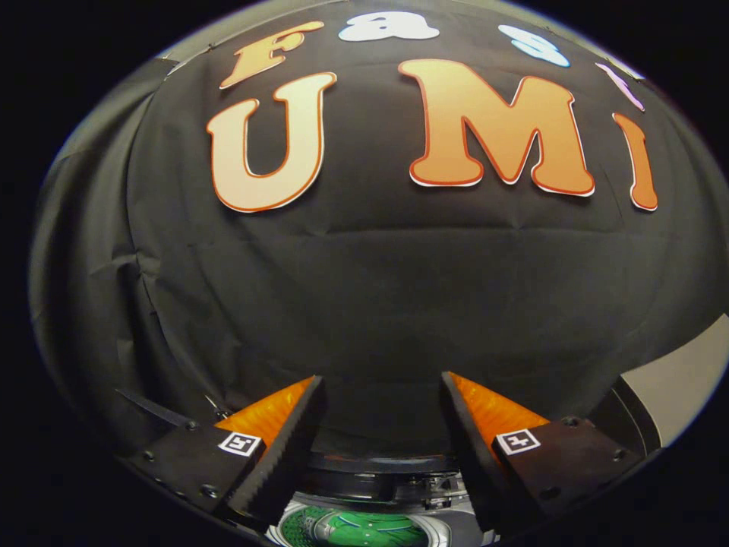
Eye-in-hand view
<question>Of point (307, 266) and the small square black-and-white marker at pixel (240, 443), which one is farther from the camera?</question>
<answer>Point (307, 266).</answer>
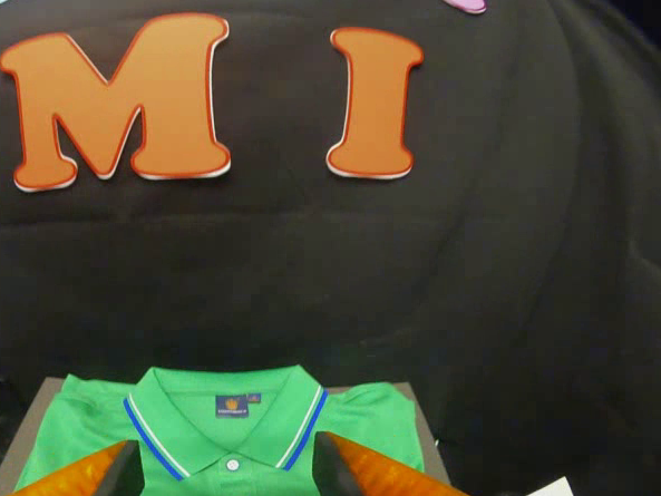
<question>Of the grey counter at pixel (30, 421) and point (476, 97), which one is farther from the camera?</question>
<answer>Point (476, 97).</answer>
